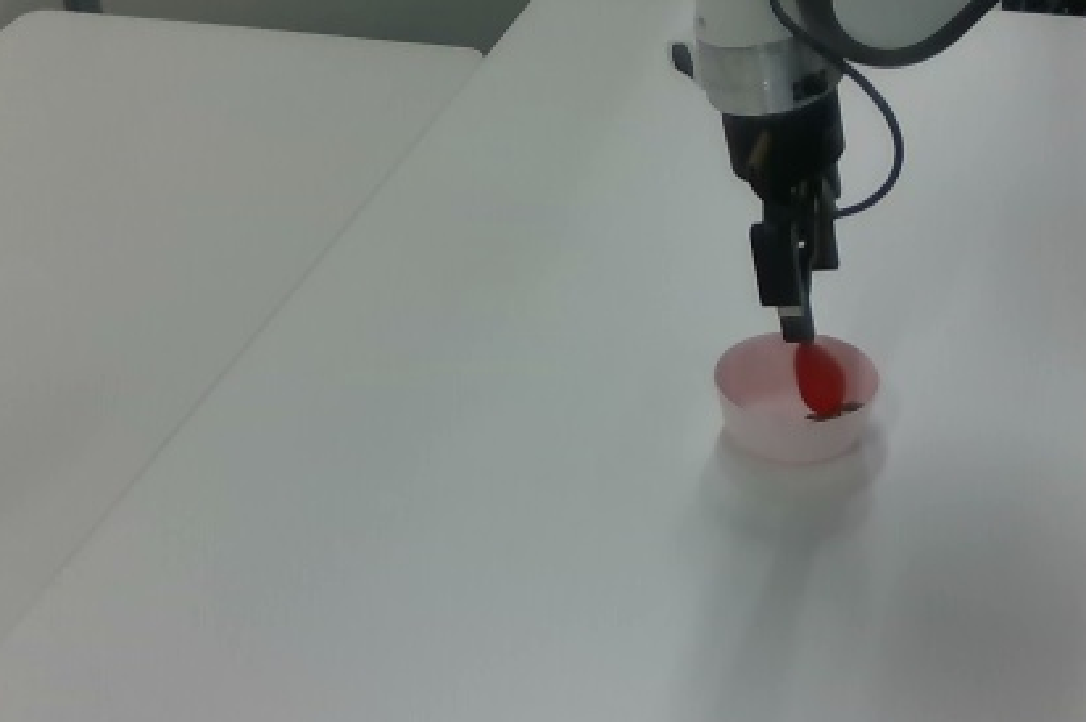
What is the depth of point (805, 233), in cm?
106.0
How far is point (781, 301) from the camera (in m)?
1.045
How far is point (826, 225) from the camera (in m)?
1.129
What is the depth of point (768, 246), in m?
1.025
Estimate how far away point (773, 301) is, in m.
1.047
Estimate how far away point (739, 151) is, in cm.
103.3
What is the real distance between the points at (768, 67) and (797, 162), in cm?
7.2
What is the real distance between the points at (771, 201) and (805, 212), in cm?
3.0
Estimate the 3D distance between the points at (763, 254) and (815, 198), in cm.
5.9
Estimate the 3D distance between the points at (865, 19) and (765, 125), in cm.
17.5
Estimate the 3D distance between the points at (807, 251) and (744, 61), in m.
0.143
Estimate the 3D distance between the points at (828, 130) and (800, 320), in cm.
12.8
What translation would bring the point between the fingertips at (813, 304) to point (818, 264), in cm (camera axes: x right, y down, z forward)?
1.0, -3.0, 2.7
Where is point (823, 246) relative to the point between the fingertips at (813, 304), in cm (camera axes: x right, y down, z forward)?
1.1, -4.2, 1.5
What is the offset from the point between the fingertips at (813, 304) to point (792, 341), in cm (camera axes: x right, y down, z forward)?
-2.3, 2.8, -3.8
